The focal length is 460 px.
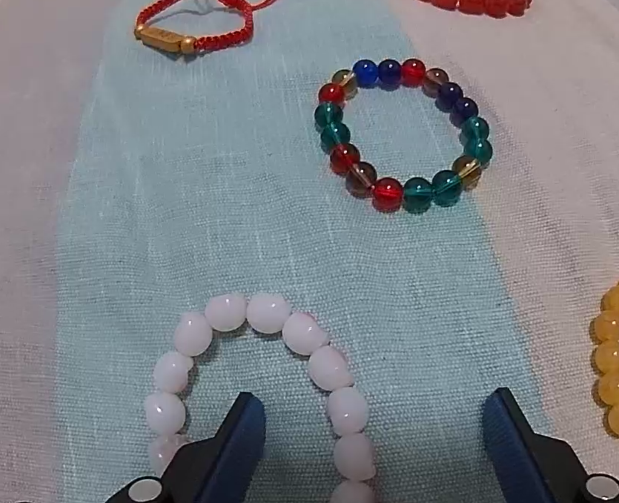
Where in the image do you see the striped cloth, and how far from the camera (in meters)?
(5, 250), 0.147 meters

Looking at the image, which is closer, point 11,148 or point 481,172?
point 481,172

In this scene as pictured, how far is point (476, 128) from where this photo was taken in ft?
0.485

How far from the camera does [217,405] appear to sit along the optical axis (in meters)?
0.117

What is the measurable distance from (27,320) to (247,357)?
80 millimetres

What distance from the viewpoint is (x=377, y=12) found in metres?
0.198

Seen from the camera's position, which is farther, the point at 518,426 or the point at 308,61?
the point at 308,61

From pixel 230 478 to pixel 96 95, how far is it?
172mm

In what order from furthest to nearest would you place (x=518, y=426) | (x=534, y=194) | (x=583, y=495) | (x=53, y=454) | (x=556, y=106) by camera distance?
(x=556, y=106) → (x=534, y=194) → (x=53, y=454) → (x=518, y=426) → (x=583, y=495)

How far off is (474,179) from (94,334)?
0.426 ft

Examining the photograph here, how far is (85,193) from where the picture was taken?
155 millimetres

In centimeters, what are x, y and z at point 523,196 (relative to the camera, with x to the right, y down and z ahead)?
(7.1, -2.0, 14.1)

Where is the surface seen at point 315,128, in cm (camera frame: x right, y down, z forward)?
(0.1, -4.4, 15.9)

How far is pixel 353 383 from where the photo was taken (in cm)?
11.6

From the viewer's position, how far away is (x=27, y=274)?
14.1 centimetres

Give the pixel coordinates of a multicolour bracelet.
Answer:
(477,132)

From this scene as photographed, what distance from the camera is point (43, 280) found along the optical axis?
0.139 m

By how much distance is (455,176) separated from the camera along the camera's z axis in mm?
136

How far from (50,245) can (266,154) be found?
84 mm
